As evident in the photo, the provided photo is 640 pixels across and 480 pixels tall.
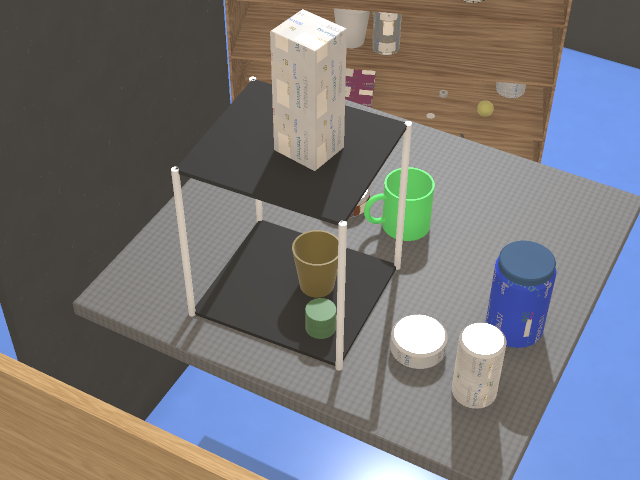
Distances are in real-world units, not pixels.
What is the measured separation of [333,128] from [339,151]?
0.171ft

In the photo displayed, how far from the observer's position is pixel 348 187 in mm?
1459

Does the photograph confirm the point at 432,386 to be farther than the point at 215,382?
No

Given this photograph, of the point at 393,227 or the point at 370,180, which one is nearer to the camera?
the point at 370,180

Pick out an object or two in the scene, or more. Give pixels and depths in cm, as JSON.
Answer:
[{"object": "jar", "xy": [521, 292], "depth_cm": 155.6}, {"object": "mug", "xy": [413, 207], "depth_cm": 176.0}]

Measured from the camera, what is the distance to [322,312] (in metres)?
1.633

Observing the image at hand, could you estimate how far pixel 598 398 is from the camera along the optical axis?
2.480 metres

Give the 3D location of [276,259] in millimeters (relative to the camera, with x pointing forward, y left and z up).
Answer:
(1772, 72, -32)

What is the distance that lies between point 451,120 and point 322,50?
1361mm

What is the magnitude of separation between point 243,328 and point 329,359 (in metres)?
0.146

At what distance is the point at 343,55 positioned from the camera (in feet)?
4.605

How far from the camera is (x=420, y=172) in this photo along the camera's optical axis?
180.4cm

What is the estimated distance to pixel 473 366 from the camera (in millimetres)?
1499

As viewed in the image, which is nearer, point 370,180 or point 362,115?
point 370,180

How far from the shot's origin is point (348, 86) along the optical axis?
2.728 metres

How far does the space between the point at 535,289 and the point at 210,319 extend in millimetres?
502

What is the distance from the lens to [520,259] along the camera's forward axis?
1.570 meters

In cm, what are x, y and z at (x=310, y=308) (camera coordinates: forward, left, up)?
(163.9, 1.4, -10.4)
